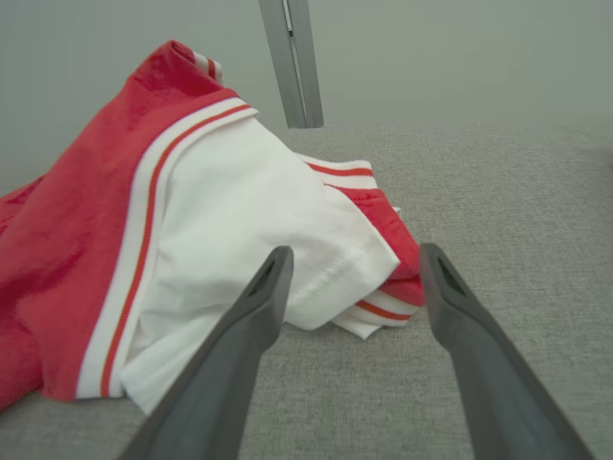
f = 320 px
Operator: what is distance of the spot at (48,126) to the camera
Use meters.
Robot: The spot at (48,126) sits about 0.746m away.
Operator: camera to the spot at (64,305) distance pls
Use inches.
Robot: 5.7in from the camera.
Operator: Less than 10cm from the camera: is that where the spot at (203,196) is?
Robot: No.
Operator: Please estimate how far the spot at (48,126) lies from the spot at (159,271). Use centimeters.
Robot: roughly 83.0cm
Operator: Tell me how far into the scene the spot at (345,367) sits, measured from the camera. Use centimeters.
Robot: Maybe 13.3cm.
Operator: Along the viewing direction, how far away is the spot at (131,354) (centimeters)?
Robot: Close to 14.0cm.
